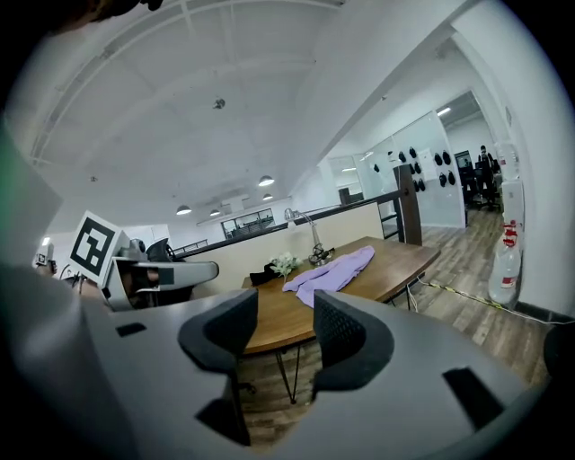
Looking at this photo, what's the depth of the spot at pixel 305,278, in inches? about 23.5 inches
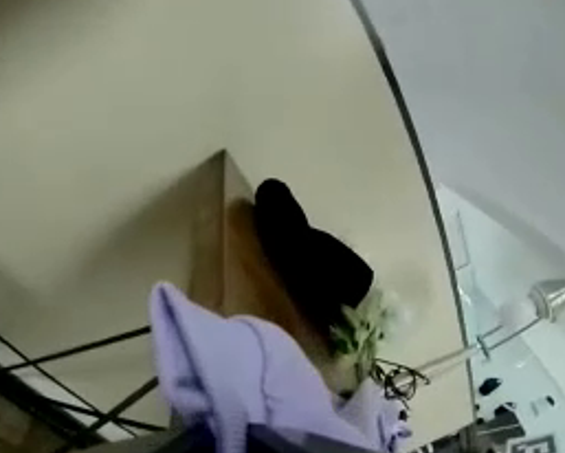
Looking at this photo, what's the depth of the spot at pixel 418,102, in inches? about 164.9 inches
